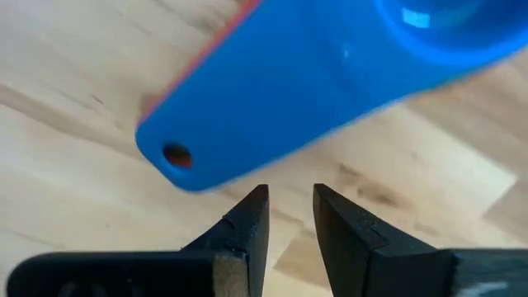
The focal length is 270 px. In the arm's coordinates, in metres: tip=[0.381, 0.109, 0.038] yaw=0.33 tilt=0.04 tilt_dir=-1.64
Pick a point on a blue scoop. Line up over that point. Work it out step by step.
Blue scoop: at (318, 58)
Where the gripper would land: (290, 151)
Offset right in the picture ≈ 0.002 m
Offset up in the picture ≈ 0.054 m
Picture right, in the arm's axes = (cos(yaw), sin(yaw)) = (cos(0.33), sin(0.33)) = (0.946, 0.324)
Picture up, in the arm's axes = (-sin(yaw), cos(yaw)) = (-0.324, 0.946)
Move = offset right * picture right + offset up * picture up = 0.002 * (0.946, 0.324) + 0.054 * (-0.324, 0.946) = (-0.016, 0.052) m
New position = tip + move = (0.381, 0.109) + (-0.016, 0.052) = (0.365, 0.161) m
Length of the move = sqrt((-0.016)^2 + 0.052^2) = 0.054 m
Lined up before the move (within 0.02 m)? 0.054 >= 0.02, so no
